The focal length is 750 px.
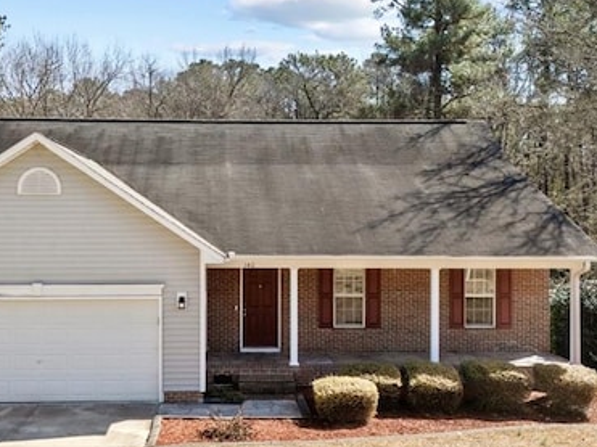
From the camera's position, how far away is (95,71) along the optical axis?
4089 cm

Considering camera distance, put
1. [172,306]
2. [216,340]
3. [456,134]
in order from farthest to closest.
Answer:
[456,134] → [216,340] → [172,306]

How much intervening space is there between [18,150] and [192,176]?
5.11 metres

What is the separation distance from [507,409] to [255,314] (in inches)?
227

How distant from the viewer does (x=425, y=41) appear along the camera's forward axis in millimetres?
33777

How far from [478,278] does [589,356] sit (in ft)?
9.61

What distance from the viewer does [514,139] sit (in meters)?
30.2

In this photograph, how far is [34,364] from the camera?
14.0m

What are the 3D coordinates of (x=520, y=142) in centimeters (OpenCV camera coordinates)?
(847, -311, 2941)

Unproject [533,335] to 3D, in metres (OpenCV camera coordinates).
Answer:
(5.31, 2.54, 17.48)

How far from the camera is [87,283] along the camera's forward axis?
13996mm

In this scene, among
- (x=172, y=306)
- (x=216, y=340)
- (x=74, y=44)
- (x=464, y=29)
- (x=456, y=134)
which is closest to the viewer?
(x=172, y=306)

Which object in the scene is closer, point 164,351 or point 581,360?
point 164,351

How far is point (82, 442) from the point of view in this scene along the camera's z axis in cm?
1155

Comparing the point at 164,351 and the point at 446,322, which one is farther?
the point at 446,322

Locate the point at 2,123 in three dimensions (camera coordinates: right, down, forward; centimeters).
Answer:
(-799, -271, 1976)

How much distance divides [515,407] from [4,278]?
9818 millimetres

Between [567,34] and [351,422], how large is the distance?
15.8 meters

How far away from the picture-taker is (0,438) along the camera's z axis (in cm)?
1184

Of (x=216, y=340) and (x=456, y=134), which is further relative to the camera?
(x=456, y=134)

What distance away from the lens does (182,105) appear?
43.1m

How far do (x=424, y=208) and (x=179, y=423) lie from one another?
7.48 m

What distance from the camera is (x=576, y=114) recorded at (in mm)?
24149
